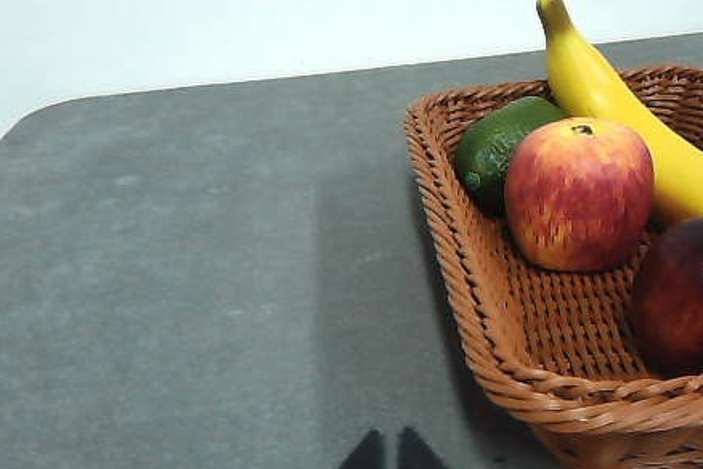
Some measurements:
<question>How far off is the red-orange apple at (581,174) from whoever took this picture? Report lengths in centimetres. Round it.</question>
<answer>The red-orange apple at (581,174) sits about 32 centimetres away.</answer>
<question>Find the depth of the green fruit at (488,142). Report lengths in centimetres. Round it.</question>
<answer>Maybe 39 centimetres.</answer>
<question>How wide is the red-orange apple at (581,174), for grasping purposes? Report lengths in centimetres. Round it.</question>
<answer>My estimate is 7 centimetres.</answer>
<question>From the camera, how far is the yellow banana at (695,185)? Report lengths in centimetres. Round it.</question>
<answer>35 centimetres from the camera.</answer>
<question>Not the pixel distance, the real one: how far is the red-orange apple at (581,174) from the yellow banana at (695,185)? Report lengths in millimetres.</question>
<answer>It's about 66 millimetres.</answer>
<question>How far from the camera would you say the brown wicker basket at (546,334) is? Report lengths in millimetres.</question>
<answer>Depth: 321 millimetres.</answer>
